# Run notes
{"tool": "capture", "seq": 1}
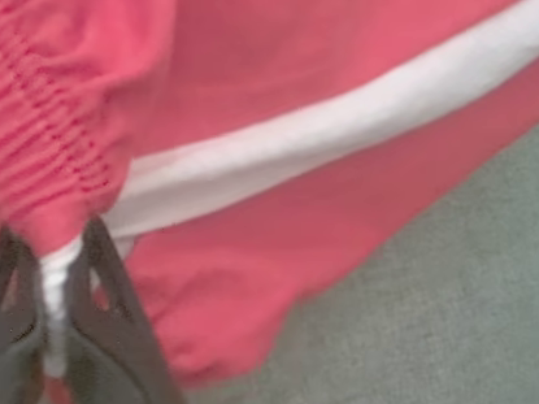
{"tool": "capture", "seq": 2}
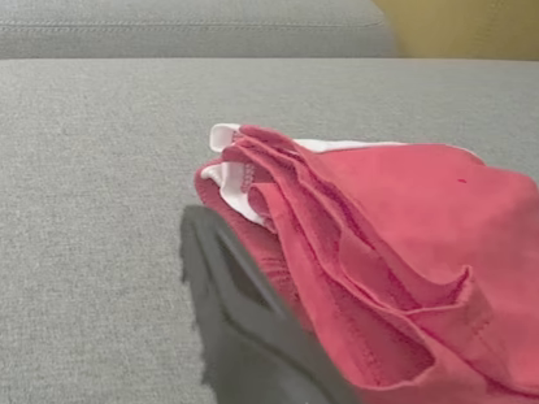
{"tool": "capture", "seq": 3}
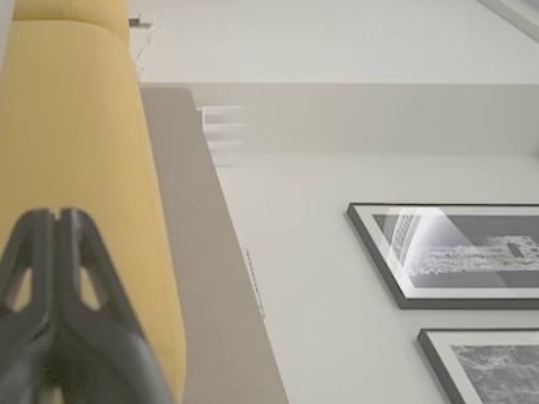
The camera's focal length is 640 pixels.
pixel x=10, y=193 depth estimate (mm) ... 984
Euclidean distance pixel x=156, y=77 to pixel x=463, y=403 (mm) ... 1254
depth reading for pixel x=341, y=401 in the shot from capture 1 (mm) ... 170
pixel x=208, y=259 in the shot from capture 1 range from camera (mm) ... 116
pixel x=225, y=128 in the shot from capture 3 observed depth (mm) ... 2251
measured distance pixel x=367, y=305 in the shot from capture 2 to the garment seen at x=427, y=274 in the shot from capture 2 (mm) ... 22
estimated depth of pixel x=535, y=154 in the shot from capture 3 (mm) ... 2648
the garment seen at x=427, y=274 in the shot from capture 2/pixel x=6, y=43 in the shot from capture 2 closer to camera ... garment seen at x=427, y=274 in the shot from capture 2
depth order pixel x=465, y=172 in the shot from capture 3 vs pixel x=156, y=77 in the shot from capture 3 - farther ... pixel x=465, y=172 in the shot from capture 3
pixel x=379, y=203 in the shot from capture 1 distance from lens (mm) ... 142
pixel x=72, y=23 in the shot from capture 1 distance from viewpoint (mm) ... 87
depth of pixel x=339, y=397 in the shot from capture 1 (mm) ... 169
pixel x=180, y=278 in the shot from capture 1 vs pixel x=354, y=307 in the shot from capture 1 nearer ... pixel x=180, y=278 in the shot from capture 1
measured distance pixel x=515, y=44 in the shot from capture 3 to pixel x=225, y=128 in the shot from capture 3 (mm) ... 1208
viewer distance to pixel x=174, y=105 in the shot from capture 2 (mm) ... 429
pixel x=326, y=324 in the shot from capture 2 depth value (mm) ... 225
